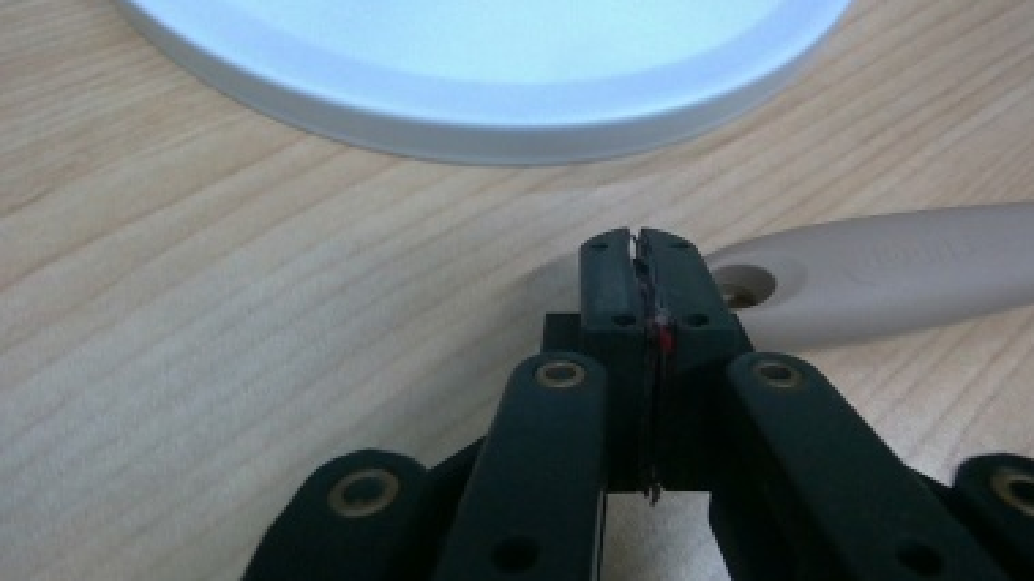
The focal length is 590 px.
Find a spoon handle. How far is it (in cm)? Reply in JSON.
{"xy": [942, 265], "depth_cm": 10.9}
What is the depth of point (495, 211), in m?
0.119
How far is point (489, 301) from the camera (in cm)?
11.1
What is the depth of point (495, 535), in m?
0.049
